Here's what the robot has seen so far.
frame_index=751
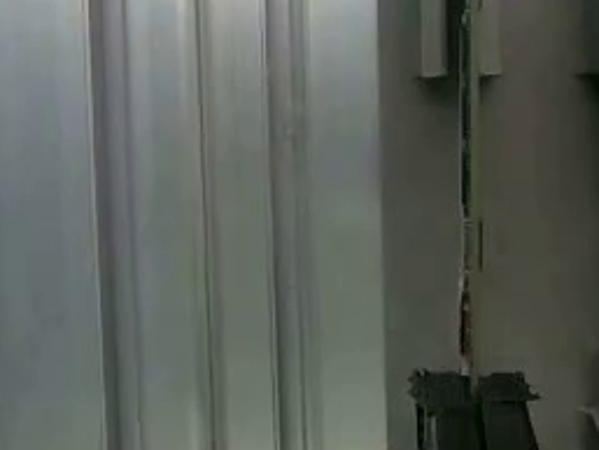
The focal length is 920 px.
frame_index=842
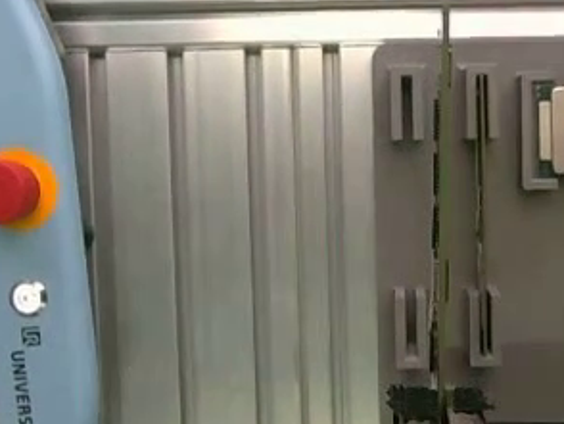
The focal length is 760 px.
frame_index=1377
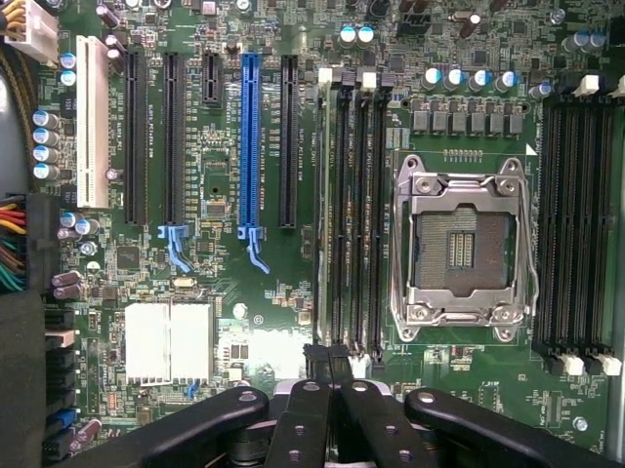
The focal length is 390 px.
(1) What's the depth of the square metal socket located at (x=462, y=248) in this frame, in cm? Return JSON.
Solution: {"value_cm": 21.2}
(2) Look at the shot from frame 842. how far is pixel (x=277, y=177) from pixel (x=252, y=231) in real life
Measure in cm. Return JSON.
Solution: {"value_cm": 3.1}
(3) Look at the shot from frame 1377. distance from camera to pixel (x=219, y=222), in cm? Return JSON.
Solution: {"value_cm": 21.0}
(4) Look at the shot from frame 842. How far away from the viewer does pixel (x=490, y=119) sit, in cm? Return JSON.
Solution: {"value_cm": 34.6}
